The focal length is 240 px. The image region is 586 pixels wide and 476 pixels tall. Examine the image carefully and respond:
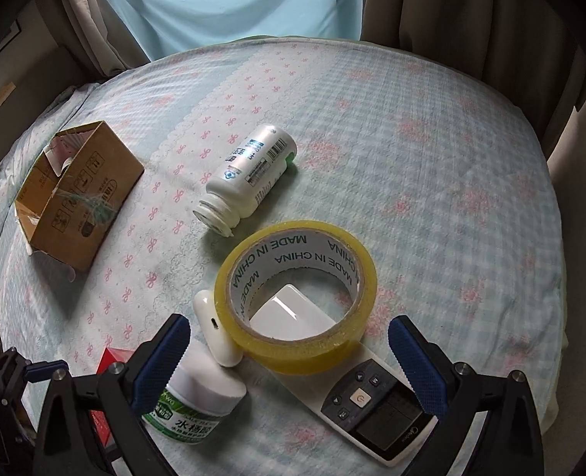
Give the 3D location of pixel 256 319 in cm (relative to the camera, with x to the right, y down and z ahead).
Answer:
(-2.6, 5.7, 15.7)

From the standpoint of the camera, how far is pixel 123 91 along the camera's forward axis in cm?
48.6

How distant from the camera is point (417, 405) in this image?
111 mm

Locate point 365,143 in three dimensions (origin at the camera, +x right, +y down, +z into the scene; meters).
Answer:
(0.077, -0.101, 0.230)

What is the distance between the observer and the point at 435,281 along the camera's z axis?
0.161m

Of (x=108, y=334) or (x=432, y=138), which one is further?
(x=432, y=138)

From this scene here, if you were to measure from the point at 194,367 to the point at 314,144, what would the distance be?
0.752 ft

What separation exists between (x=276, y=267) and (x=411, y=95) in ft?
1.018

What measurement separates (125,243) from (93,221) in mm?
59

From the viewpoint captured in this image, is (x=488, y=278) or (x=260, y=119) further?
(x=260, y=119)

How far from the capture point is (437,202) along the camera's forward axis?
0.190 metres

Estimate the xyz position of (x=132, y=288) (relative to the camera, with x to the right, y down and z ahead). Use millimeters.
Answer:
(-168, 51, 201)

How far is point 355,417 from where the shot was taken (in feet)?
0.383

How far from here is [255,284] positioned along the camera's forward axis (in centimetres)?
17.1

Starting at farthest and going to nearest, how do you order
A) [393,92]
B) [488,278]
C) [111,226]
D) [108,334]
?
1. [393,92]
2. [111,226]
3. [108,334]
4. [488,278]

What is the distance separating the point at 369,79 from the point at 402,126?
130mm

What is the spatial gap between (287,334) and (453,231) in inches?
6.51

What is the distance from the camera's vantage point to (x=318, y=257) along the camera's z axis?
0.170 meters

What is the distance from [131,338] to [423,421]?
0.261 metres

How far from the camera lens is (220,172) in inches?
7.25

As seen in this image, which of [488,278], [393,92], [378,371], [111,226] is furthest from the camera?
[393,92]

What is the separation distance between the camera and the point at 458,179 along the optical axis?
0.648 feet
